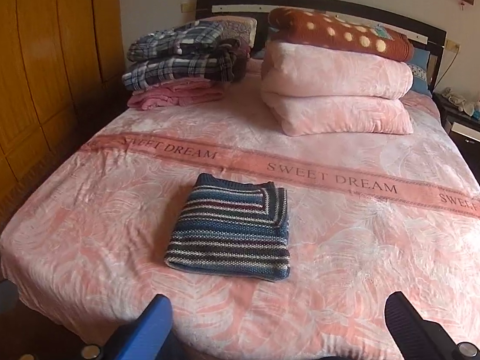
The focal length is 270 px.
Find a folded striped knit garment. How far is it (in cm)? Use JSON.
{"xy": [233, 233], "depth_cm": 54.3}
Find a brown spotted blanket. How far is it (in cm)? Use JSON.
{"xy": [336, 34], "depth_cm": 76.3}
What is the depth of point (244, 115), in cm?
107.0
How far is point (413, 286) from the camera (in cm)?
54.3
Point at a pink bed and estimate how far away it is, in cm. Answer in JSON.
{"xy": [365, 270], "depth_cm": 56.7}
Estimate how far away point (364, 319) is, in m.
0.477
